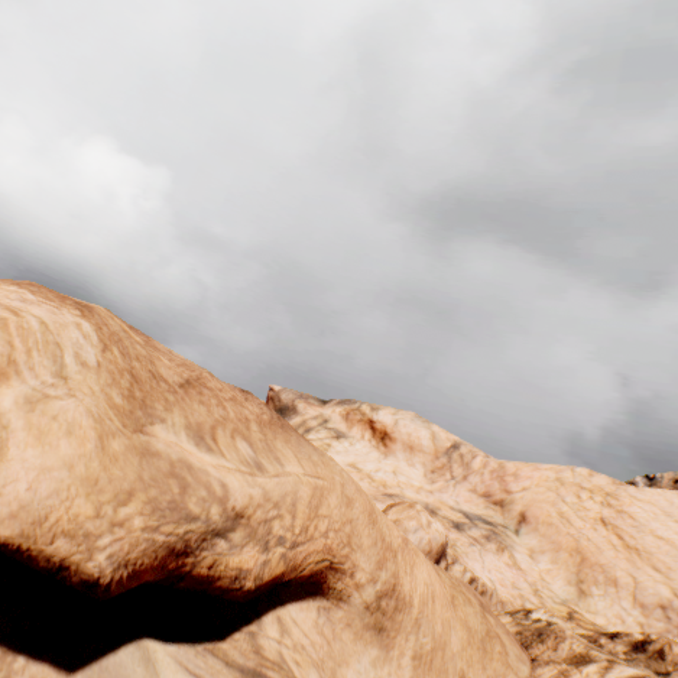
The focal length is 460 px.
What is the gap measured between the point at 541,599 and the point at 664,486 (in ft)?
221

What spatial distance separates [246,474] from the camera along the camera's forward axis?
6.39m

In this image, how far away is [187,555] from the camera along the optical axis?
539 centimetres

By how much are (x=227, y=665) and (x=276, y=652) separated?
78cm

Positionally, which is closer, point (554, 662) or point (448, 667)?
point (448, 667)

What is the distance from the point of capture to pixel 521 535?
24.0m

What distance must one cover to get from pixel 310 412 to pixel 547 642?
23.6 metres

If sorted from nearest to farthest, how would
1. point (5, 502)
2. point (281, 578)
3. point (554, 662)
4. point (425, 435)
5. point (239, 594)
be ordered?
point (5, 502) < point (239, 594) < point (281, 578) < point (554, 662) < point (425, 435)

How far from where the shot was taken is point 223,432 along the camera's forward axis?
281 inches

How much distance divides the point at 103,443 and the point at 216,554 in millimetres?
1877

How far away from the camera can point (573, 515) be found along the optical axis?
927 inches

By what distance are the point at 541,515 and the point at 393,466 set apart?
8913mm

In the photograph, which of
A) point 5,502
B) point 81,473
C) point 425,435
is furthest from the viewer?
point 425,435

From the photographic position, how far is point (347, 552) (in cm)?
766

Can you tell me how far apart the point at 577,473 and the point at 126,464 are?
90.2 ft

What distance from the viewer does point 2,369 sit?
4795 millimetres

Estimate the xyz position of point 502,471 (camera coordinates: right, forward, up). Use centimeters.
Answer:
(938, 2871, -770)

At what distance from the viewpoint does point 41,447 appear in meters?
4.62

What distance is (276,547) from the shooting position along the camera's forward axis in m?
6.32

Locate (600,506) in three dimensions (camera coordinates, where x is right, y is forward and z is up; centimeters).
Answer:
(1225, 2376, -787)

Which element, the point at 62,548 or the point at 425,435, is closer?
the point at 62,548

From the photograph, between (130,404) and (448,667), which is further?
(448,667)

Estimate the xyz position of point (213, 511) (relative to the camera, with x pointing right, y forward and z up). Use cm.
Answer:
(-152, 556, -202)
